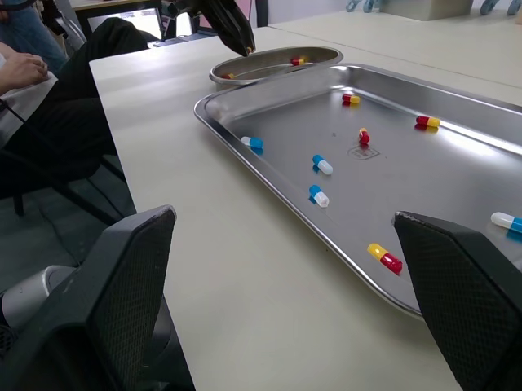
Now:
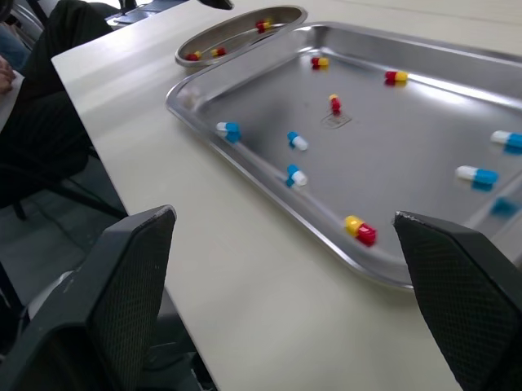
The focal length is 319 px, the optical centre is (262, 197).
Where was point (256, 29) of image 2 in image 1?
[290, 64]
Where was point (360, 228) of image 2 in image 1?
[384, 257]
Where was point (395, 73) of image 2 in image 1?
[427, 119]
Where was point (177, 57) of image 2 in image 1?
[211, 74]
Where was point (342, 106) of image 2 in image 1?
[370, 140]
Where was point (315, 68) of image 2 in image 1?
[345, 104]
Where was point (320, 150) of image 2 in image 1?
[345, 177]
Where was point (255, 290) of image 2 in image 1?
[260, 307]
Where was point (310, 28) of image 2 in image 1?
[345, 68]
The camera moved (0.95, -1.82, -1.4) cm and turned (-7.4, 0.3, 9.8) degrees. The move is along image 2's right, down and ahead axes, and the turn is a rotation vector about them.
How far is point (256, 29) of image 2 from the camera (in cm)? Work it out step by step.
Match in image 1: (290, 64)
Lens distortion: small
With the camera's turn undone = (290, 64) rotated by (7.4, -0.3, -9.8) degrees = (262, 10)
Parallax in y = 10 - 29 = -19 px
Pixels from centre = 10 - 197 = -187 px
Depth = (focal length * move down - pixels from centre * move ahead) / parallax = (319 * (-1.82) - (-187) * (-1.4)) / (-19) = (-580.58 - 261.8) / (-19) = -842.38 / (-19) = 44.3 cm
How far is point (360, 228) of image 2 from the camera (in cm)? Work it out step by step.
Match in image 1: (384, 257)
Lens distortion: small
With the camera's turn undone = (384, 257) rotated by (7.4, -0.3, -9.8) degrees = (386, 194)
Parallax in y = 194 - 228 = -34 px
Pixels from centre = 194 - 197 = -3 px
Depth = (focal length * move down - pixels from centre * move ahead) / parallax = (319 * (-1.82) - (-3) * (-1.4)) / (-34) = (-580.58 - 4.2) / (-34) = -584.78 / (-34) = 17.2 cm
